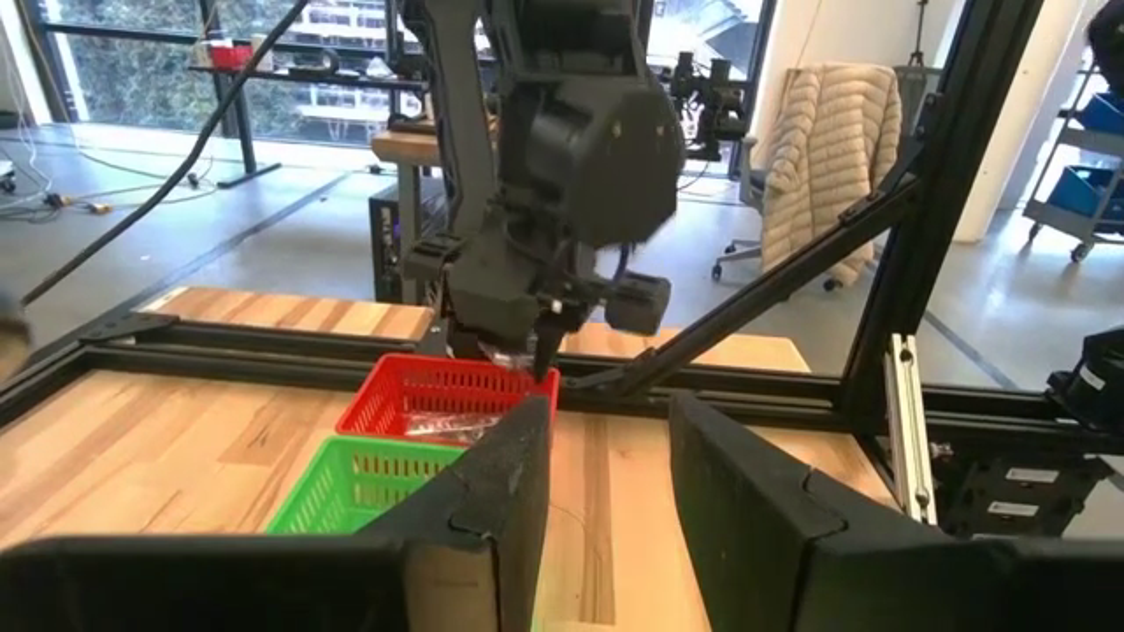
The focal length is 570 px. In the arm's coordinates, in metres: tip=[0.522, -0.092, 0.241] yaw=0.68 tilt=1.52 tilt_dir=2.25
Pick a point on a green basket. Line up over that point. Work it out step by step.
Green basket: pixel (364, 473)
Spot straight below the gripper: below the picture
Offset right in the picture ≈ -0.137 m
Offset up in the picture ≈ 0.228 m
Picture right, in the arm's axes = (cos(yaw), sin(yaw)) = (cos(0.68), sin(0.68)) = (0.778, 0.629)
Picture up, in the arm's axes = (-sin(yaw), cos(yaw)) = (-0.629, 0.778)
Move = offset right * picture right + offset up * picture up = -0.137 * (0.778, 0.629) + 0.228 * (-0.629, 0.778) = (-0.250, 0.091) m
Goal = tip + move = (0.522, -0.092) + (-0.250, 0.091) = (0.272, -0.001) m
Length of the move = sqrt((-0.250)^2 + 0.091^2) = 0.266 m
Lined up to begin with (within 0.02 m)? 0.266 >= 0.02, so no
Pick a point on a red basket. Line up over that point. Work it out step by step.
Red basket: pixel (415, 383)
Spot straight below the gripper: below the picture
Offset right in the picture ≈ -0.130 m
Offset up in the picture ≈ 0.342 m
Picture right, in the arm's axes = (cos(yaw), sin(yaw)) = (cos(0.68), sin(0.68)) = (0.778, 0.629)
Picture up, in the arm's axes = (-sin(yaw), cos(yaw)) = (-0.629, 0.778)
Move = offset right * picture right + offset up * picture up = -0.130 * (0.778, 0.629) + 0.342 * (-0.629, 0.778) = (-0.316, 0.184) m
Goal = tip + move = (0.522, -0.092) + (-0.316, 0.184) = (0.206, 0.092) m
Length of the move = sqrt((-0.316)^2 + 0.184^2) = 0.366 m
Lined up to begin with (within 0.02 m)? 0.366 >= 0.02, so no
